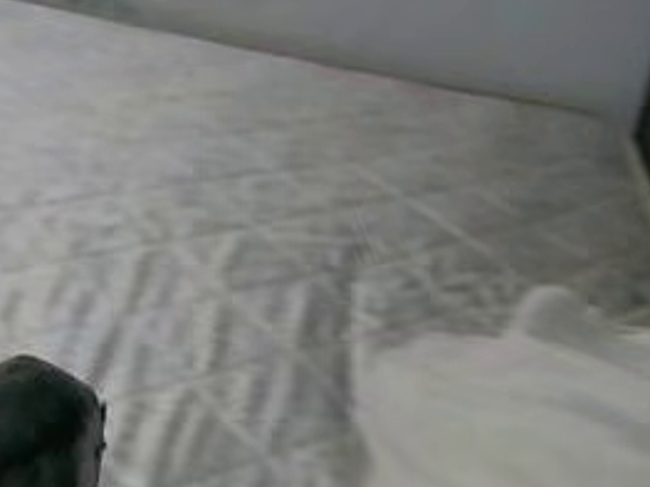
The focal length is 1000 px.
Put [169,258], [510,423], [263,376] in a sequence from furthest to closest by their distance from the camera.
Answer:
[169,258] > [263,376] > [510,423]

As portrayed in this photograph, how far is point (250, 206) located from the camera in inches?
38.83

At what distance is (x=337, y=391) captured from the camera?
2.471 feet

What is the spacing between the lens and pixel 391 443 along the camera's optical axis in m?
0.550

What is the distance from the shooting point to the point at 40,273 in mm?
830

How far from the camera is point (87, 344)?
75.3 cm

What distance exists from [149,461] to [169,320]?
0.544ft

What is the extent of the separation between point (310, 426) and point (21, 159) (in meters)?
0.454

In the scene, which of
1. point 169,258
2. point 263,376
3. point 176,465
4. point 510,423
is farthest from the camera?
point 169,258

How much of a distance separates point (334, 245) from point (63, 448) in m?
0.859

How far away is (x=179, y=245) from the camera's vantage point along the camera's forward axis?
0.901m

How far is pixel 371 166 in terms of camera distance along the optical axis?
1.109 metres

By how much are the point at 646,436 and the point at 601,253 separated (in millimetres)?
551

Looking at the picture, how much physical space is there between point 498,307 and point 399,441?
364mm

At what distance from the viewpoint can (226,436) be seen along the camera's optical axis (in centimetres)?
68.8

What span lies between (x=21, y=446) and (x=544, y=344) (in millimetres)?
519

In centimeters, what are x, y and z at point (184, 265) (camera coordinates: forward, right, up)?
(87.3, -12.1, -2.1)

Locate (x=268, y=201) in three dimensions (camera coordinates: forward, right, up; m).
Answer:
(1.002, -0.056, 0.039)

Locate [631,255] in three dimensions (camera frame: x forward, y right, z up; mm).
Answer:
(1017, 310, -14)

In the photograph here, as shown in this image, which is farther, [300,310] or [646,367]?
[300,310]

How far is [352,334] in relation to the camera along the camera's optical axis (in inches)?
32.38

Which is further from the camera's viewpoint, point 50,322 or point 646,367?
point 50,322
